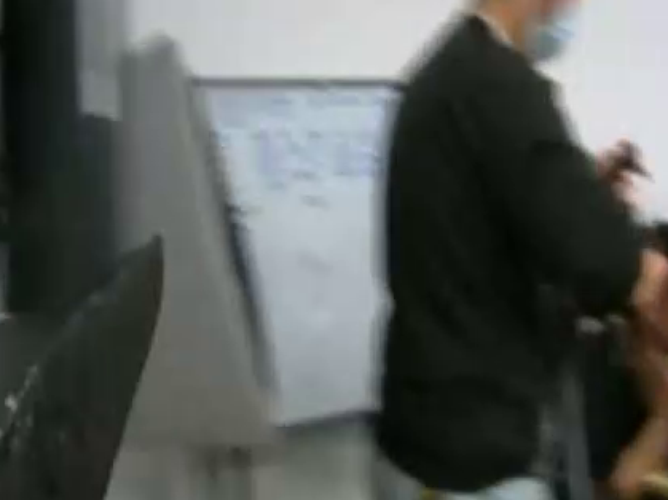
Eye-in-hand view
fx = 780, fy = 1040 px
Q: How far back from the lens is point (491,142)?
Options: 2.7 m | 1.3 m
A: 1.3 m
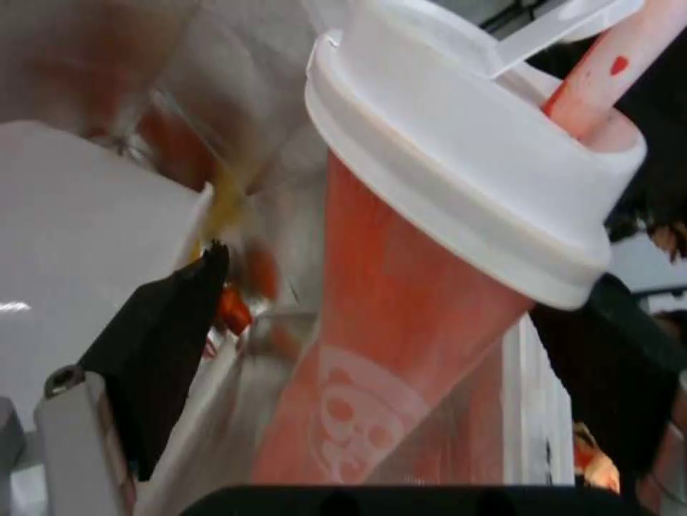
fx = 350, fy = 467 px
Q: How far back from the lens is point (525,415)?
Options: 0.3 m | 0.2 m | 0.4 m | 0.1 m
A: 0.2 m
